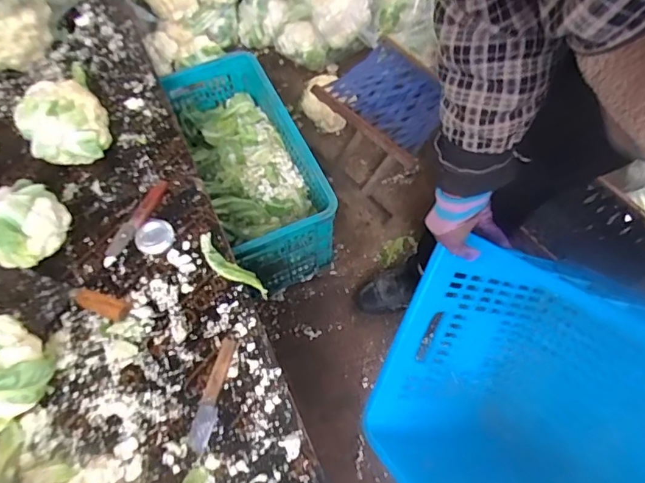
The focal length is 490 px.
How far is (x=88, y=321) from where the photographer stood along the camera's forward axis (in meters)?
0.828

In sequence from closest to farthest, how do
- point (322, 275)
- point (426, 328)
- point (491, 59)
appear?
point (491, 59), point (426, 328), point (322, 275)

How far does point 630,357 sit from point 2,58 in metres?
1.420

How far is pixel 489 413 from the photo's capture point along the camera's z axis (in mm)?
805

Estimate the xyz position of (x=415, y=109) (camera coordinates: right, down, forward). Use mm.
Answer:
(224, -317, 1158)

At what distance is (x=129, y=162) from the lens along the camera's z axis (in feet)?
3.298

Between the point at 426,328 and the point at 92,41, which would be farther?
the point at 92,41

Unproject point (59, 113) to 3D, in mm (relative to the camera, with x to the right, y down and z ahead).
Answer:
(-484, -236, 908)

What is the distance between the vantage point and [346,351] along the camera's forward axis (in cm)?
116.4

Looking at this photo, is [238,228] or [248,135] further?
[248,135]

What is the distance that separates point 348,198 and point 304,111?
29.7 cm

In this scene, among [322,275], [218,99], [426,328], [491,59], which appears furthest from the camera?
[218,99]

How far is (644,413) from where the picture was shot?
74.6cm

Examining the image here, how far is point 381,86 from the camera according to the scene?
1.177 meters

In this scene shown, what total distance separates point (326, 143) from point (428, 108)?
1.315 ft

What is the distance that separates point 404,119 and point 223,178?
0.464m

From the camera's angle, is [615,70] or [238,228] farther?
[238,228]

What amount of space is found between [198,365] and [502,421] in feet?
1.661

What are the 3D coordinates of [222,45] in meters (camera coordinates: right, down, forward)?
(-0.341, -0.669, 1.665)

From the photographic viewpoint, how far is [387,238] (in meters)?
1.307

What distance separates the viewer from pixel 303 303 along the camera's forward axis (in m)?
1.227

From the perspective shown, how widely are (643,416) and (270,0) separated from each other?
153.5cm

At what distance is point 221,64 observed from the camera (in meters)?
1.282
